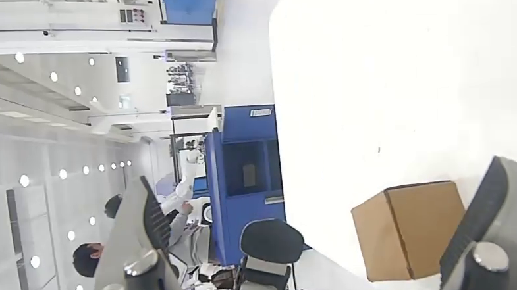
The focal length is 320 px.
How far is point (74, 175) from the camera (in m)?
5.78
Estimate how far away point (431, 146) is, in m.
0.35
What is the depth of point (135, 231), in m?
0.09
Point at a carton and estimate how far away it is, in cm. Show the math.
Position in the image: (411, 230)
Opposite edges: (401, 186), (424, 277)
Size in the image = sqrt((424 - 401)**2 + (277 - 186)**2) = 94 px
Physical size ~ 8.5 cm
Distance = focal length * physical size / size in the image = 320 * 8.5 / 94 = 28.9 cm
